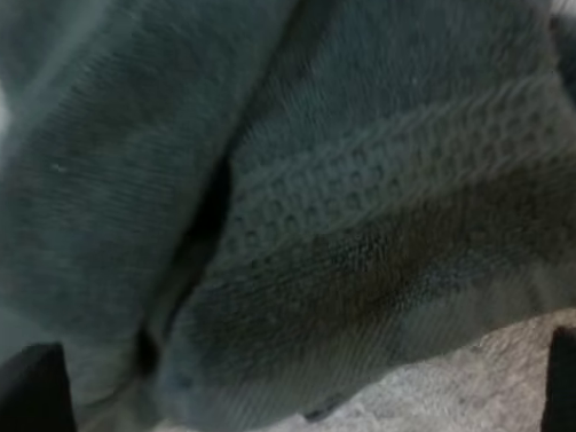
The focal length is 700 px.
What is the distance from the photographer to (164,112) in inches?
7.37

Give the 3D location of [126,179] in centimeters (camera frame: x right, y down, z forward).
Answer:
(-4.4, -1.0, 18.8)

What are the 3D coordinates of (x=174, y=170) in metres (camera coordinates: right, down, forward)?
(-0.031, -0.012, 0.188)

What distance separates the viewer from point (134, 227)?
188 mm

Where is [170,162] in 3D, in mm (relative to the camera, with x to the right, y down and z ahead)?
(-32, -15, 188)

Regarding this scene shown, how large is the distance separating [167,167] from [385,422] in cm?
12.8

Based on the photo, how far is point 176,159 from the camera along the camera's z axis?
0.617 feet

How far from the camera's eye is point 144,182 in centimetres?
18.8

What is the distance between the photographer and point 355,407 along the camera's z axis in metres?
0.253

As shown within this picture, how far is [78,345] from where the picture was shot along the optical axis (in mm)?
152

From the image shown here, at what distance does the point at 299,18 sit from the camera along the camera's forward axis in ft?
0.621

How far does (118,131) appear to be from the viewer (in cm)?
18.8

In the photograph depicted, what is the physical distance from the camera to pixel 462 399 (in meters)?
0.249
